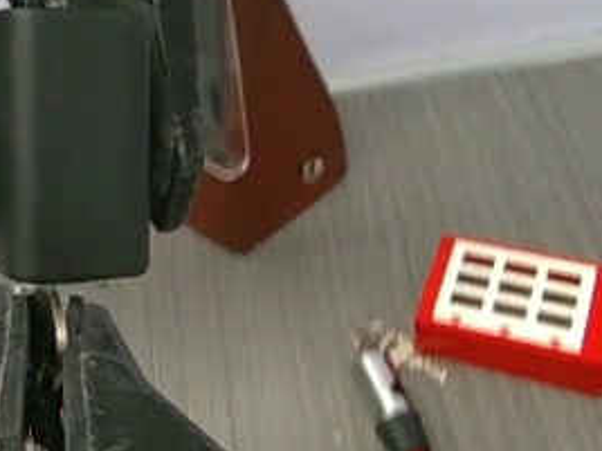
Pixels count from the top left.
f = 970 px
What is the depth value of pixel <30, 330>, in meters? Maybe 0.121 m.
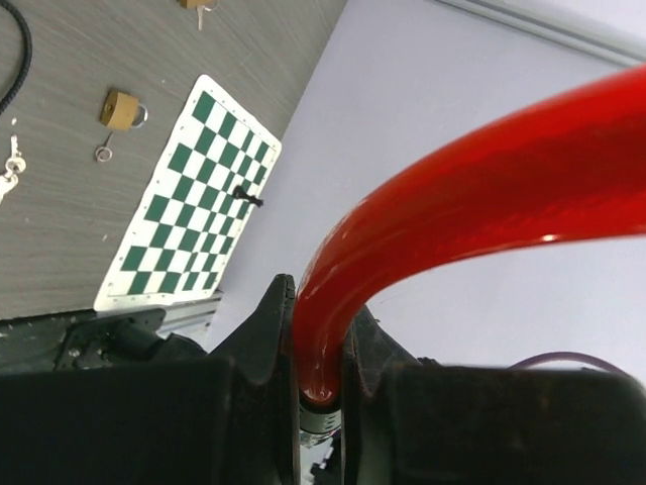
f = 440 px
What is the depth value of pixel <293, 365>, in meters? Maybe 0.080 m.
